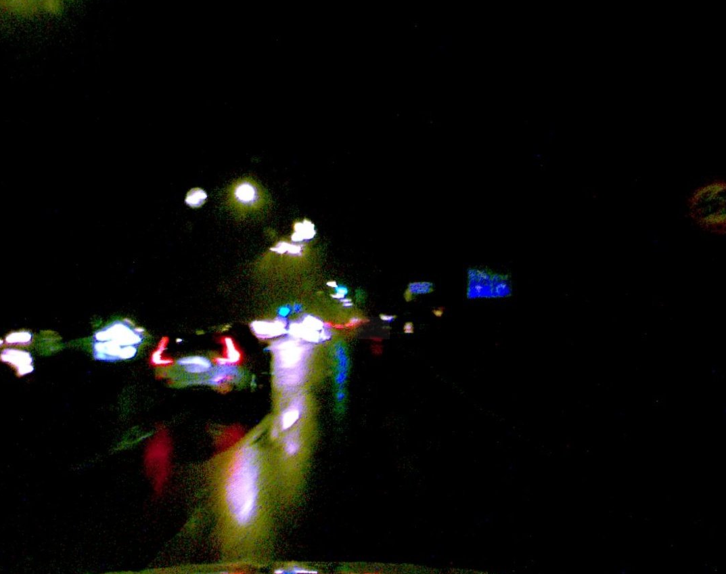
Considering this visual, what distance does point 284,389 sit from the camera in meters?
14.4

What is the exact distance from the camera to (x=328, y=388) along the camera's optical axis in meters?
14.9

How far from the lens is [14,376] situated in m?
15.1

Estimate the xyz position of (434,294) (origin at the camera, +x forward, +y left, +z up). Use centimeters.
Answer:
(6938, -683, -90)

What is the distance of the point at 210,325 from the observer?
38.6ft

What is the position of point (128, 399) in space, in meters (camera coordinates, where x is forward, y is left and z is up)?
(12.24, 4.63, -2.15)

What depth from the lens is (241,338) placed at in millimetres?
10990

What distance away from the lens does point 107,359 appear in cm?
2168

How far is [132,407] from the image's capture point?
10.9m

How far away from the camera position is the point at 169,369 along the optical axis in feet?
35.5

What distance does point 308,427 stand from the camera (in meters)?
9.31

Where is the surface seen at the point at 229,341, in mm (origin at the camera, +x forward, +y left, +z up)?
(11168, 2381, -934)
